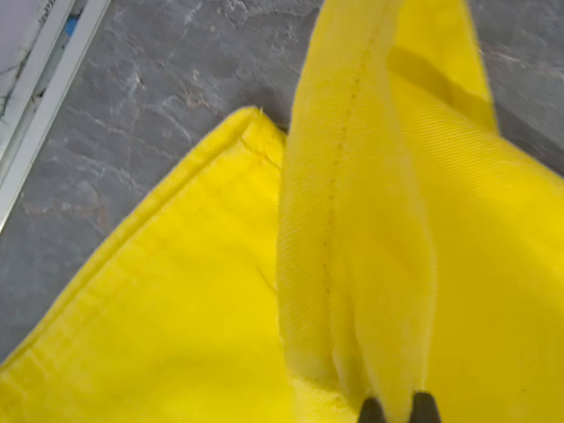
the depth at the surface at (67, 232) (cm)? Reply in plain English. The surface at (67, 232) lies at roughly 24.4 centimeters from the camera.
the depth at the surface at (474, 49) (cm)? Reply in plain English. The surface at (474, 49) lies at roughly 17.4 centimeters from the camera.
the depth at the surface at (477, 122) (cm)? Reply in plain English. The surface at (477, 122) lies at roughly 17.6 centimeters from the camera.
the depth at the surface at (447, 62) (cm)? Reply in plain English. The surface at (447, 62) lies at roughly 17.7 centimeters from the camera.
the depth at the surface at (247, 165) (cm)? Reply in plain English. The surface at (247, 165) lies at roughly 20.6 centimeters from the camera.
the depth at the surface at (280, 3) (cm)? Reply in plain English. The surface at (280, 3) lies at roughly 19.6 centimeters from the camera.
